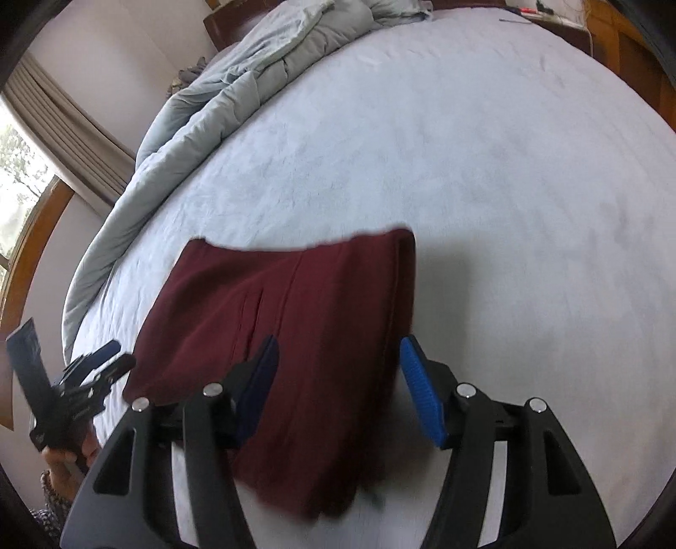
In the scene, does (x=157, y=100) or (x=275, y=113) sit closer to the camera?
(x=275, y=113)

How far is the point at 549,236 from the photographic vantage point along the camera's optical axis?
0.548 feet

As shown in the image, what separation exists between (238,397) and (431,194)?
0.832 ft

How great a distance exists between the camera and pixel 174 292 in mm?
249

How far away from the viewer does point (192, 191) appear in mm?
558

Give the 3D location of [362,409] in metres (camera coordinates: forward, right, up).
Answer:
(0.131, 0.014, -0.073)

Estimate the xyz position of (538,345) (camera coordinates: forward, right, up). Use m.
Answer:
(0.141, 0.146, -0.049)

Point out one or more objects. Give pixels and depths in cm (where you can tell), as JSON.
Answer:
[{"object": "window", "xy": [25, 178]}, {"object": "bed", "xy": [507, 190], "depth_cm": 20.7}]

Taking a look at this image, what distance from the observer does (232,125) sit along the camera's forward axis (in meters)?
0.63

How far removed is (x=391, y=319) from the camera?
153 mm

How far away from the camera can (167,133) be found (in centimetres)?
71.0

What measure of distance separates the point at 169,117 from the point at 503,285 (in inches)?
42.75

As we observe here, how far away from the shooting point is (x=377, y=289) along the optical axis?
161mm

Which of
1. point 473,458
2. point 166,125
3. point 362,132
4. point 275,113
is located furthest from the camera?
point 166,125

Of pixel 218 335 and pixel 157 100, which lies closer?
pixel 218 335

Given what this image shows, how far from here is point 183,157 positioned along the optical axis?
1.921ft

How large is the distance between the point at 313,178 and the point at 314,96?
1.198 ft

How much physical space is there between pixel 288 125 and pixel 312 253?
450 mm
